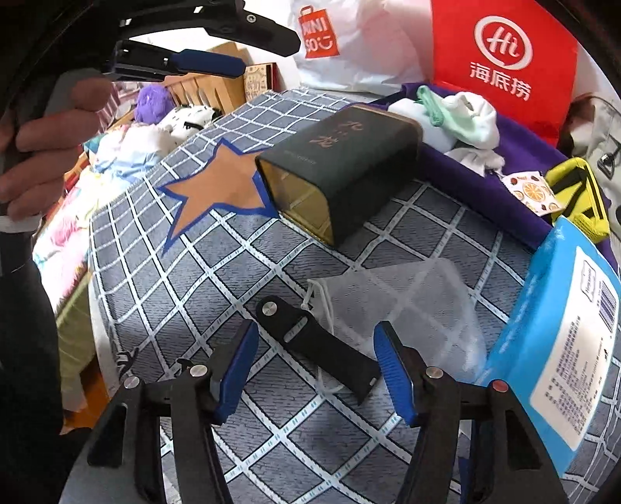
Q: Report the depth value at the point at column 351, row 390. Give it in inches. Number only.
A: 5.0
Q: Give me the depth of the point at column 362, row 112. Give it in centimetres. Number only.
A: 17.8
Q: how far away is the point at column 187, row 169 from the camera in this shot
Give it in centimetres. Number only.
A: 28.4
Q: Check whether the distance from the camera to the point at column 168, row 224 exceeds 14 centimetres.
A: yep
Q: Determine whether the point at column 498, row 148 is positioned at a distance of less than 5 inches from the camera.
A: nope
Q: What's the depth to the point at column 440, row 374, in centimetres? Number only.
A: 6.8
